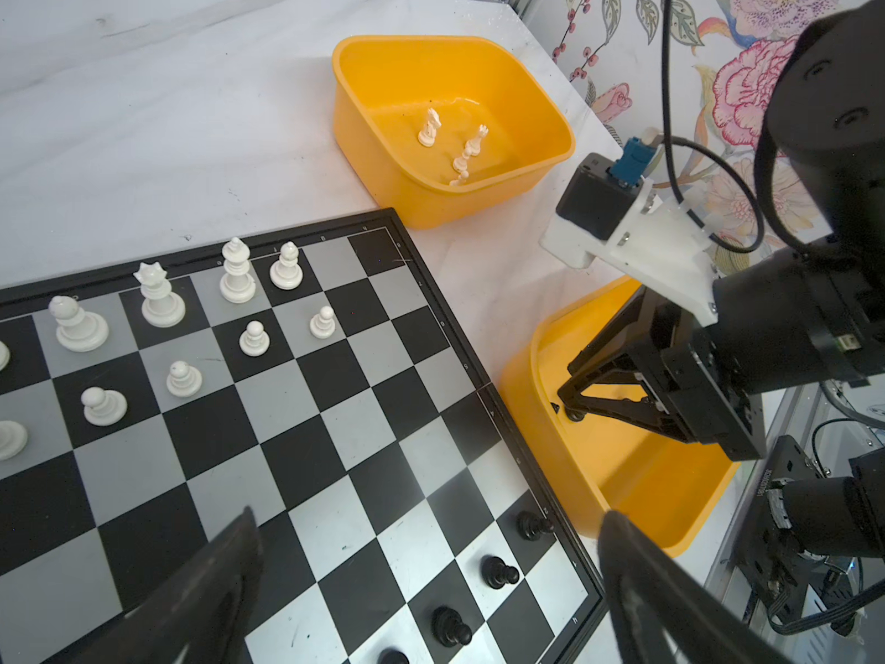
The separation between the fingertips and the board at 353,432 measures 5.7 inches.
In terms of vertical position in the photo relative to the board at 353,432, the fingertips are further down.
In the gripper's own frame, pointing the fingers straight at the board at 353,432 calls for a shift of 1.8 inches left and 2.8 inches down.
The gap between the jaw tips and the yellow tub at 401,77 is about 15.7 inches.
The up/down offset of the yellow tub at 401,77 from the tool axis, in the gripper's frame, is 4.9 inches up.
